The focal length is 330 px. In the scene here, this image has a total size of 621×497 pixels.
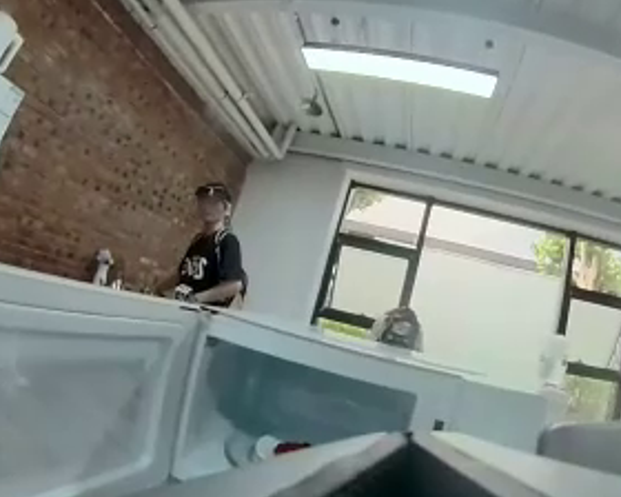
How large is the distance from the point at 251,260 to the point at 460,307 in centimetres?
205.3

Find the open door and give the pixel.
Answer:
[5, 407]

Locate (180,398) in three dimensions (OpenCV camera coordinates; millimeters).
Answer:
(-160, 173, 381)

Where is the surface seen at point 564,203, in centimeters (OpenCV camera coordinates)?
(234.1, -47.4, 252.3)

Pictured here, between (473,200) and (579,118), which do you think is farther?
(473,200)

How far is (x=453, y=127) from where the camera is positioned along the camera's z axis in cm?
252.8

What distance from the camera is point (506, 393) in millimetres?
280

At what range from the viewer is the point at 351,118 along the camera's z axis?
9.604 feet

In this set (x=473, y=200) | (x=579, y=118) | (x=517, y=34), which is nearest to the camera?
(x=517, y=34)

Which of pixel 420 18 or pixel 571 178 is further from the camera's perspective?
pixel 571 178

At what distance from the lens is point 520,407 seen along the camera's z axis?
0.886ft

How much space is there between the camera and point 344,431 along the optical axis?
21.63 inches

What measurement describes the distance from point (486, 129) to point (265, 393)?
2.619 m

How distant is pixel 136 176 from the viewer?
2.303m

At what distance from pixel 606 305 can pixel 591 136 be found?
69.18 inches

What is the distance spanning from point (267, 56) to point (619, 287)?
3.903 metres

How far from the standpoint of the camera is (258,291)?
10.597ft

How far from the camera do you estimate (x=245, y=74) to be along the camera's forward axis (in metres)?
2.767
